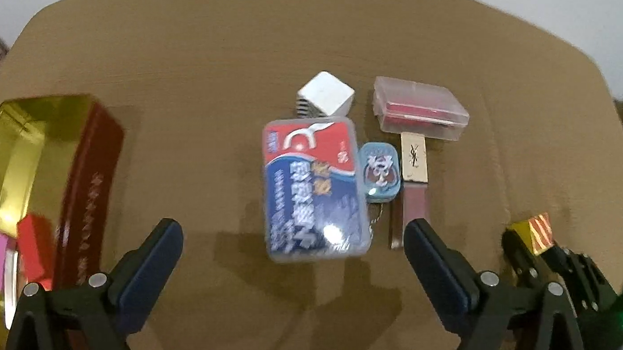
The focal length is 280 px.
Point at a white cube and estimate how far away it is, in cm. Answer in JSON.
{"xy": [326, 94], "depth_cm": 17.6}
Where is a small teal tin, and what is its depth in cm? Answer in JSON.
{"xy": [378, 170], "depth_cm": 16.6}
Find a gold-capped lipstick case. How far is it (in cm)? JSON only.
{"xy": [414, 171], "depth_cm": 17.0}
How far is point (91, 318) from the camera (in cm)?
4.5
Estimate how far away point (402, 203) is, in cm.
16.5
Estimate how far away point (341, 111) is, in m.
0.182
